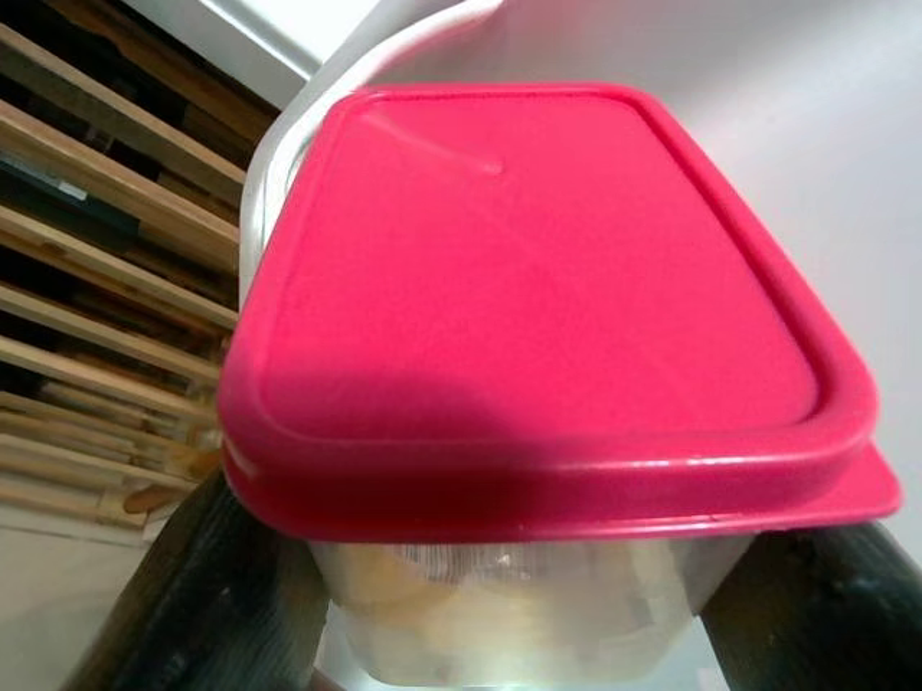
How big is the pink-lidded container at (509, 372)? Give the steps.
Real size ≈ 8.9 cm
Edges: (327, 117), (687, 620)
Size in the image = sqrt((687 - 327)^2 + (620 - 117)^2) = 619 px
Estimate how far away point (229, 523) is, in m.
0.061
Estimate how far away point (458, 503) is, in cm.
5.3
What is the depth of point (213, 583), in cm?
5.7
